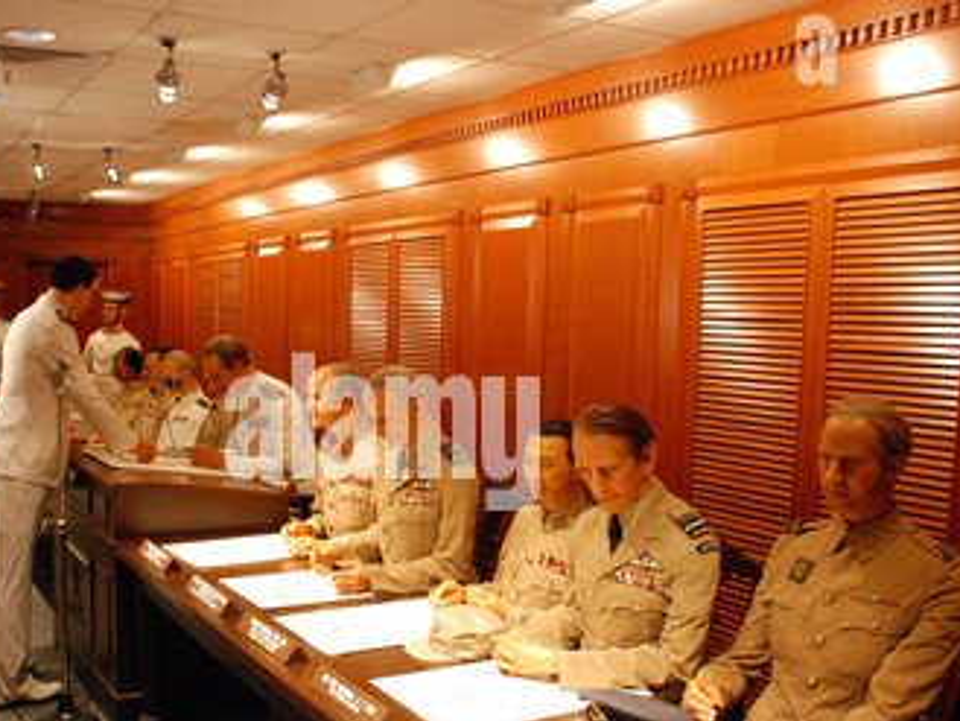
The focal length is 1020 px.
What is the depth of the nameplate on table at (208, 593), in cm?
288.1
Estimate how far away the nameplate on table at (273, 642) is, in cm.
249.8
